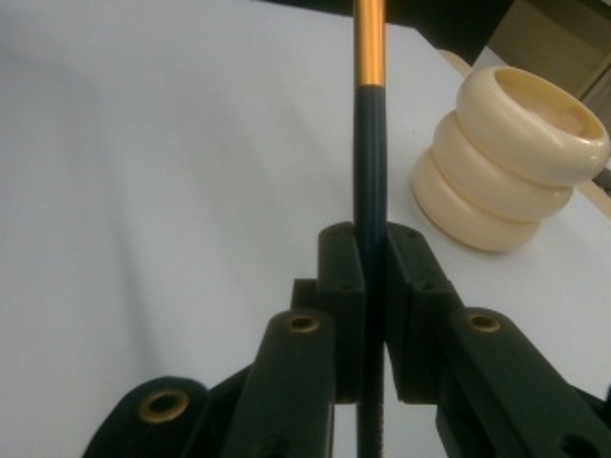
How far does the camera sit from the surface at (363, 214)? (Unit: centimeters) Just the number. 9.7
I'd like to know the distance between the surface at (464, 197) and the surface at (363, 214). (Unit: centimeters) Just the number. 19.6
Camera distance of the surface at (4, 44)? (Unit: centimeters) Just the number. 28.5
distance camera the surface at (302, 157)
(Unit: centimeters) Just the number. 30.3
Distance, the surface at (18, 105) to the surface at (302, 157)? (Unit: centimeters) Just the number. 17.6
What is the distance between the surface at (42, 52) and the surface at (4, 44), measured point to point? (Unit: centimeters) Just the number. 2.1
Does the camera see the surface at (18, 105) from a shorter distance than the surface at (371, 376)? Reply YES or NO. NO.
